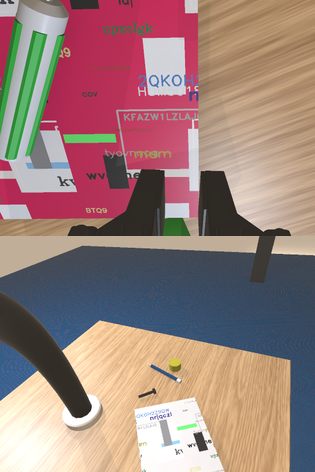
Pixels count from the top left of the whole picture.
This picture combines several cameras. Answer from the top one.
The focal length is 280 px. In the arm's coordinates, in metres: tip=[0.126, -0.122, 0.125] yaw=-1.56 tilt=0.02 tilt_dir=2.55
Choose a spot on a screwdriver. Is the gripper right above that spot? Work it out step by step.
Screwdriver: at (28, 76)
Where the gripper would land: (184, 141)
Error right in the picture: about -0.061 m
Error up in the picture: about 0.041 m
Picture right, in the arm's axes = (cos(yaw), sin(yaw)) = (cos(-1.56), sin(-1.56)) = (0.011, -1.000)
Picture up, in the arm's axes = (-sin(yaw), cos(yaw)) = (1.000, 0.011)
Move = error right * picture right + error up * picture up = -0.061 * (0.011, -1.000) + 0.041 * (1.000, 0.011) = (0.040, 0.061) m
New position = tip + move = (0.126, -0.122) + (0.040, 0.061) = (0.166, -0.061) m
Distance to move = sqrt(0.040^2 + 0.061^2) = 0.073 m
Lined up (within 0.02 m)? 0.073 >= 0.02, so no
